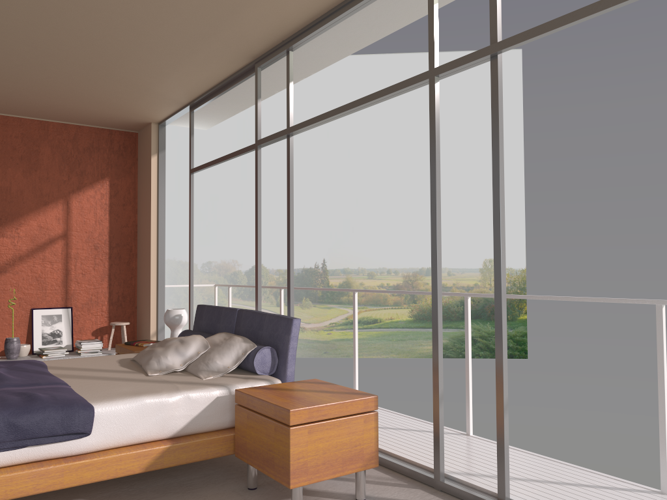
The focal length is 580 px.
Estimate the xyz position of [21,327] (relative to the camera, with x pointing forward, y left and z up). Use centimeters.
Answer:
(695, 376, -94)

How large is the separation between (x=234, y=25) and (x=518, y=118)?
2128 centimetres

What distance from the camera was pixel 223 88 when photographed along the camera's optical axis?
587 cm

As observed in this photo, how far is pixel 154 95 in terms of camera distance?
6228 millimetres

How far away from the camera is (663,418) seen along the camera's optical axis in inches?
119

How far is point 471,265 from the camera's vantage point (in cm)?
2363

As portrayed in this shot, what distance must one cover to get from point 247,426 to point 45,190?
529 centimetres

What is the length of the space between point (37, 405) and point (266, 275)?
2147cm

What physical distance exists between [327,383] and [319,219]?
2080 cm

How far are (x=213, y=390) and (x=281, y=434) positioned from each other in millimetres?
668

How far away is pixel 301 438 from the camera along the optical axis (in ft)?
9.45

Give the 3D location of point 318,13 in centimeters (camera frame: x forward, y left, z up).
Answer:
(428, 11, 175)

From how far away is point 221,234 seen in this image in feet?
80.4

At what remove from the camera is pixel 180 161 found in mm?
24781

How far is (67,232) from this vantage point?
7.28m

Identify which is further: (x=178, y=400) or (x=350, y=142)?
(x=350, y=142)

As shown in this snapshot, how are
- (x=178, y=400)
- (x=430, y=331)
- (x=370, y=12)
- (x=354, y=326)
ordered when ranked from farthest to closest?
(x=430, y=331) → (x=354, y=326) → (x=370, y=12) → (x=178, y=400)

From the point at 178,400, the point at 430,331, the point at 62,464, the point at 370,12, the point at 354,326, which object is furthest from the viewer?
the point at 430,331

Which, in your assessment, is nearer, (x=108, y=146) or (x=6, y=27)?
(x=6, y=27)

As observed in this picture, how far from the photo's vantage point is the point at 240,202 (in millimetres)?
24507

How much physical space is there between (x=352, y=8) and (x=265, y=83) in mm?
2011

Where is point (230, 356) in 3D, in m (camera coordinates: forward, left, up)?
(3.84, 0.68, -0.71)
